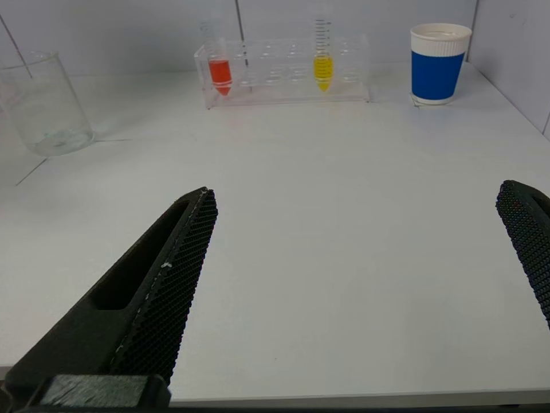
The blue cup at (441, 39) measures 0.063m across.
The estimate for the length of the blue cup at (441, 39) is 0.108m.
